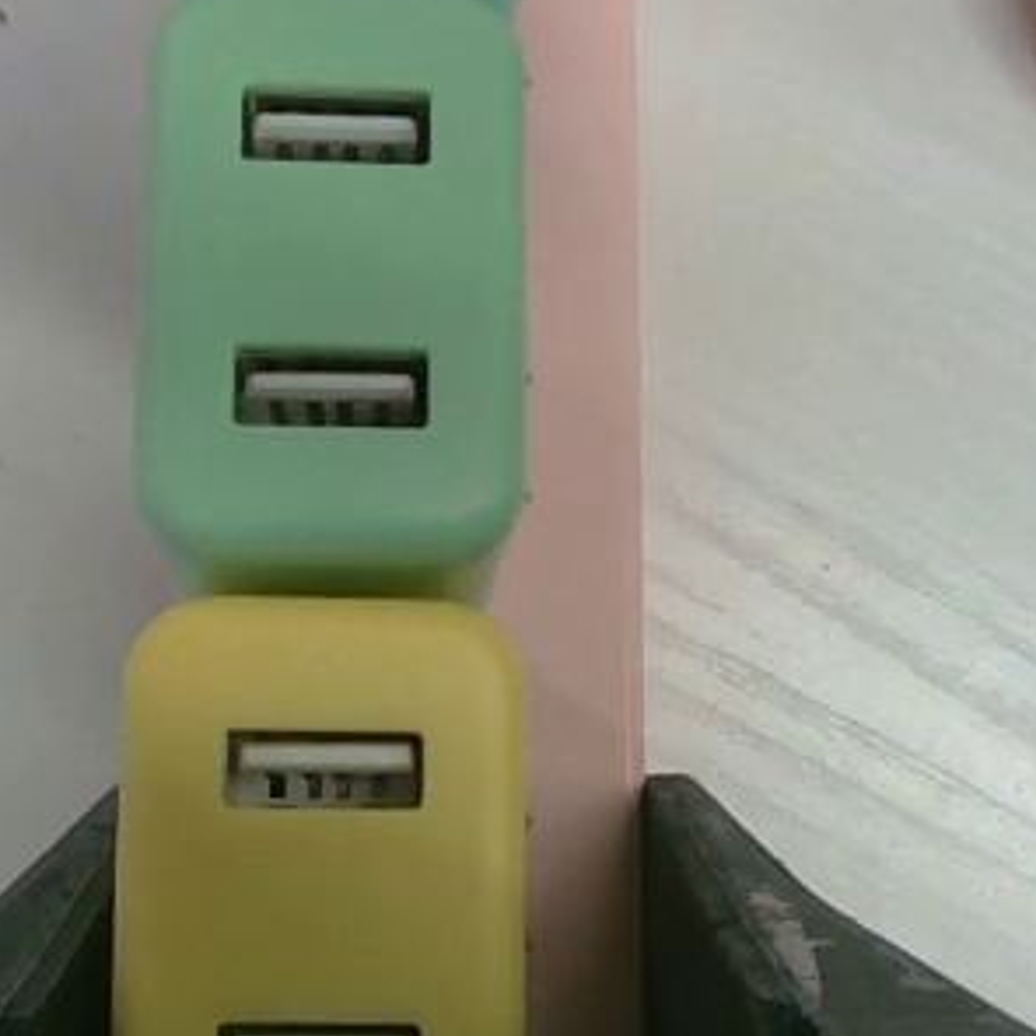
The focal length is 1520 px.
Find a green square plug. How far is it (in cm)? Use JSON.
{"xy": [334, 285], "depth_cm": 9.8}
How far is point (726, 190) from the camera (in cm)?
17.7
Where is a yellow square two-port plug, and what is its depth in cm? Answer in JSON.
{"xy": [320, 915], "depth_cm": 9.3}
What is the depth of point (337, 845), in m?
0.094
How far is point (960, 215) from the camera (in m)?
0.176
